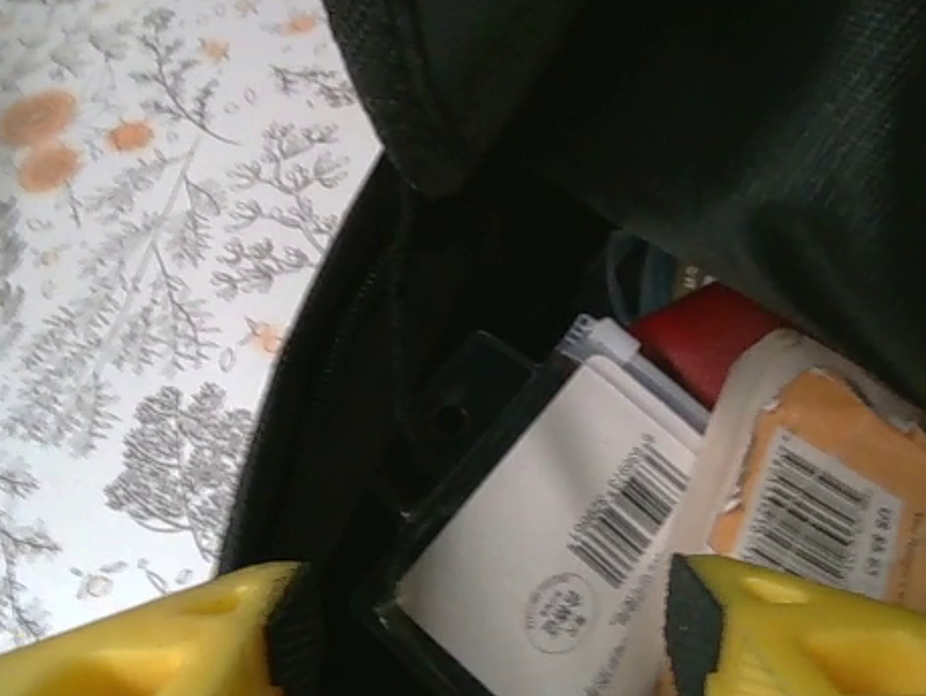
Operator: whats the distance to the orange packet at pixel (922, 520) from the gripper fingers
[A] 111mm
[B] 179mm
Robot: A
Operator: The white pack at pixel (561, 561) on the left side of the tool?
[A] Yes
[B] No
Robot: B
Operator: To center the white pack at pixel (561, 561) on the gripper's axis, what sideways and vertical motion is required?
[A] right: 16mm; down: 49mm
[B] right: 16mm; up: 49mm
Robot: A
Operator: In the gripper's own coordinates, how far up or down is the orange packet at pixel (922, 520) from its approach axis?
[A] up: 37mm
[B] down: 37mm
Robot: B
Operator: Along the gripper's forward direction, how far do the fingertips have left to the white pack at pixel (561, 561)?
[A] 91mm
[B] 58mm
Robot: B
